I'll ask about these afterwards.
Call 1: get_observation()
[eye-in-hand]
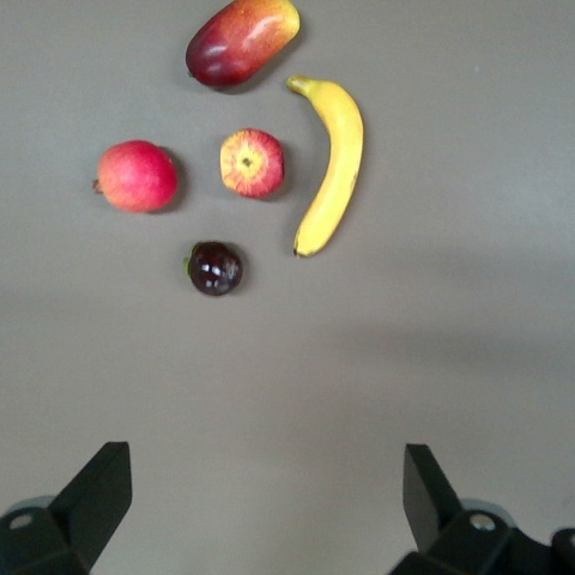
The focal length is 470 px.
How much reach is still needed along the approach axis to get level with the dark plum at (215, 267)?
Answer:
33.5 cm more.
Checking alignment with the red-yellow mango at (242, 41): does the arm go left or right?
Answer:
Going by the photo, left.
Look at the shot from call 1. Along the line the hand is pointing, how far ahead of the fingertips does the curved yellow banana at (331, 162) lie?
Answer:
33.3 cm from the fingertips.
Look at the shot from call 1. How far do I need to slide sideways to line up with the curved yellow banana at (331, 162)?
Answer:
It comes to 4.6 cm right.
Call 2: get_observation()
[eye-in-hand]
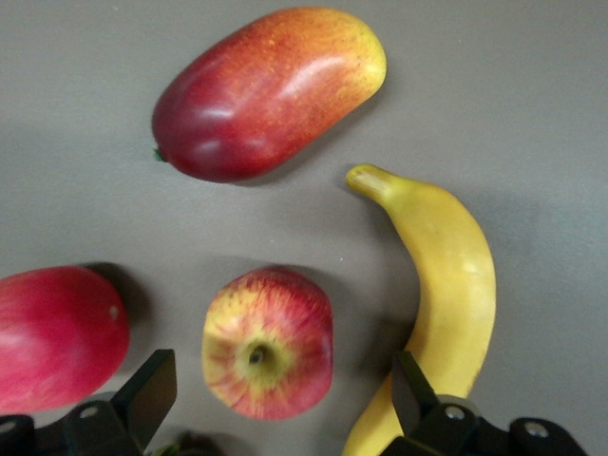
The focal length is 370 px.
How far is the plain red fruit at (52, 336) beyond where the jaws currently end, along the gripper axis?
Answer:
Around 0.9 cm to go.
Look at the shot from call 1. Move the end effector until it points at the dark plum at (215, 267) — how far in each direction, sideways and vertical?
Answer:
Jog 7.6 cm left and 6.0 cm up.
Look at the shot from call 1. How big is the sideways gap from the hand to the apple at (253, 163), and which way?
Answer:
Roughly 3.3 cm left for the apple at (253, 163).
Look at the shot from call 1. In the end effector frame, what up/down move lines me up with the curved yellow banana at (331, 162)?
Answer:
Moving 16.9 cm up aligns it.
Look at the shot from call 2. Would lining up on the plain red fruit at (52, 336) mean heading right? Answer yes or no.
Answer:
No
